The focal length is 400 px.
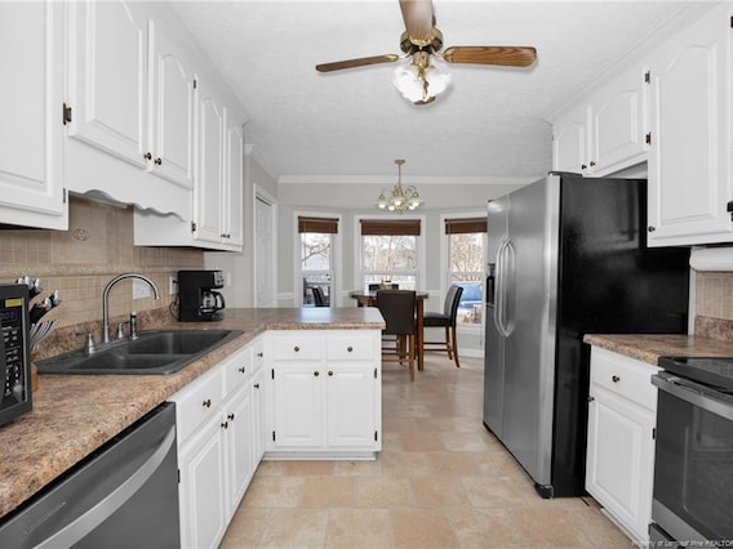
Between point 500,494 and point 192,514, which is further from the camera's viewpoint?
point 500,494

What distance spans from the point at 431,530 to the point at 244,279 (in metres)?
2.60

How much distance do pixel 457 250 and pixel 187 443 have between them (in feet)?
15.4

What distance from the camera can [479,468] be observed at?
2456mm

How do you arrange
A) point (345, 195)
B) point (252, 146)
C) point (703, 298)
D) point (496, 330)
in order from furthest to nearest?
point (345, 195)
point (252, 146)
point (496, 330)
point (703, 298)

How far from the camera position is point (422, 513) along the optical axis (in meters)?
2.01

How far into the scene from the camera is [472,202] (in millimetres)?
5260

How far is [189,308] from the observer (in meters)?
2.47

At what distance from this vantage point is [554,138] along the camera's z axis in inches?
121

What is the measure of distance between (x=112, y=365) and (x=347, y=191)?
13.0ft

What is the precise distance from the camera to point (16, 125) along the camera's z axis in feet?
3.15

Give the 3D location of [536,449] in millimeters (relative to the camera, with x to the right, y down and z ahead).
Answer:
(916, 946, 2206)

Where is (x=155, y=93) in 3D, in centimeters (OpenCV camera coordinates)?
(-87, -75, 165)

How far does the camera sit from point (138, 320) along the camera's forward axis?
212cm

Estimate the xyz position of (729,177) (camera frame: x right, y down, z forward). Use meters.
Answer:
(1.47, -0.39, 1.67)

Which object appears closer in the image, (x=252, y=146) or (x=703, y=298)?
(x=703, y=298)

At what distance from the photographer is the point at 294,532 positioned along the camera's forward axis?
1843mm

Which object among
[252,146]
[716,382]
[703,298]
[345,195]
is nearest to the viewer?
[716,382]

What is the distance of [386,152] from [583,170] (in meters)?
1.91

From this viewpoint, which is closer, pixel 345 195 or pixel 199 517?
pixel 199 517

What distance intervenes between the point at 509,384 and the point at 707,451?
1208 millimetres

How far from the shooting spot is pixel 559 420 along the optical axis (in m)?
2.15

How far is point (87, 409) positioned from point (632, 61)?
2.84 m
